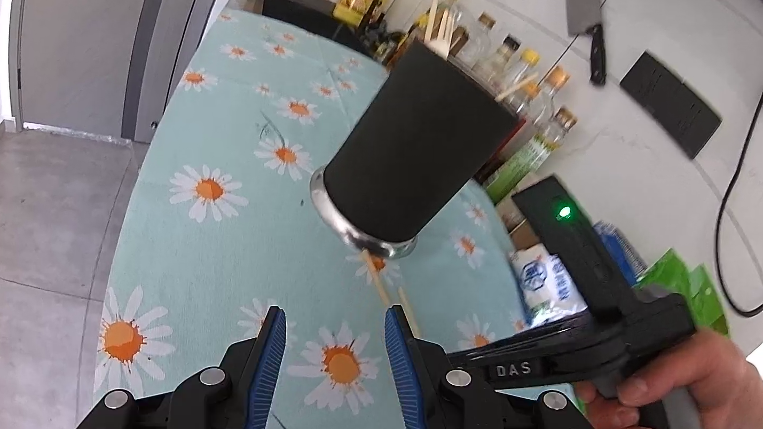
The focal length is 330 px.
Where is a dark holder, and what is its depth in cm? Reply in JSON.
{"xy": [432, 126], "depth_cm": 21.0}
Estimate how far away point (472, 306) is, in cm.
31.0
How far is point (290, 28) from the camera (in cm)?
62.9
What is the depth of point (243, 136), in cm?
30.3
